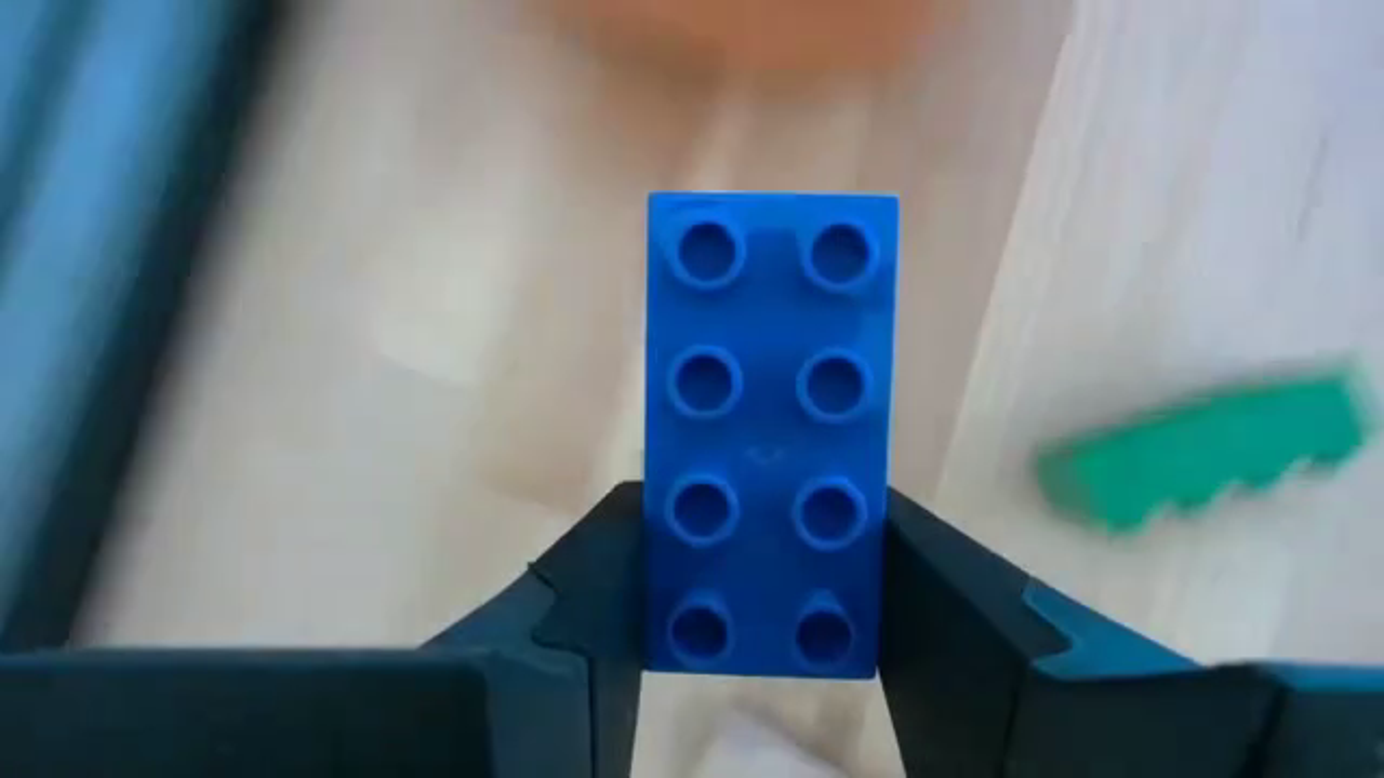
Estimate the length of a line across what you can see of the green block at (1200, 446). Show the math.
Actual size ≈ 2.6 cm
Endpoints: (1185, 398), (1217, 495)
Size in the image = sqrt((1217 - 1185)^2 + (495 - 398)^2) = 102 px
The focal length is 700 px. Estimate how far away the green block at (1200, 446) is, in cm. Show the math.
Distance from the camera = focal length * actual size / size in the image = 700 * 2.6 / 102 = 17.8 cm
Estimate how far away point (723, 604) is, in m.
0.089
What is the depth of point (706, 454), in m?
0.090
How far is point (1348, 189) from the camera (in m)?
0.209
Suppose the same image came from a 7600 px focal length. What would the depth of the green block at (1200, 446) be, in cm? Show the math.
Distance from the camera = focal length * actual size / size in the image = 7600 * 2.6 / 102 = 193.7 cm
